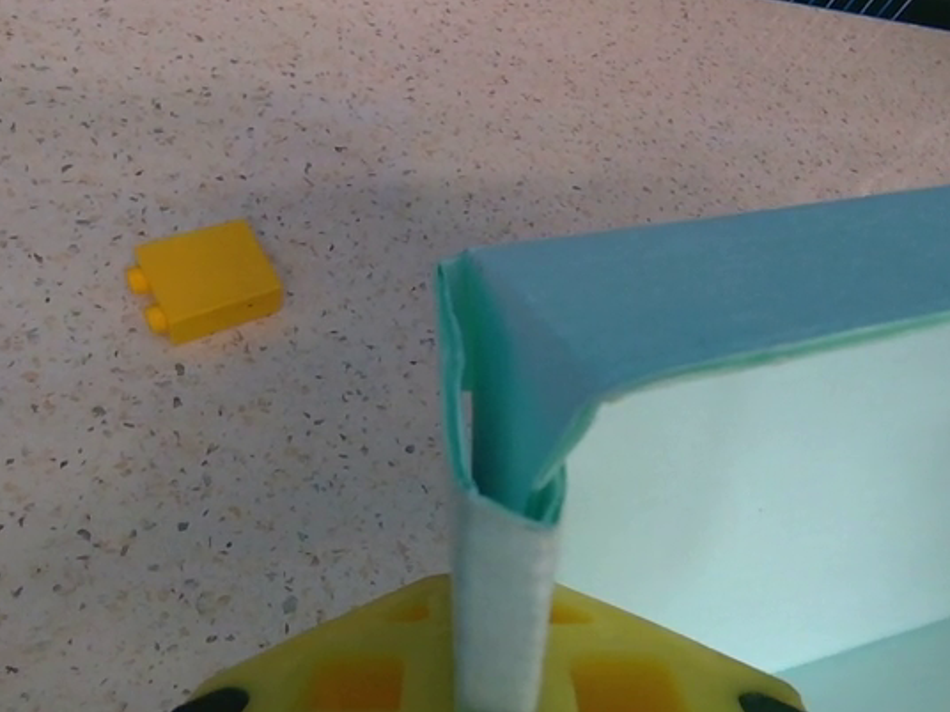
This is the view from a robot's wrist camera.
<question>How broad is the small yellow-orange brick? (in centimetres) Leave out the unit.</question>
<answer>4.0</answer>
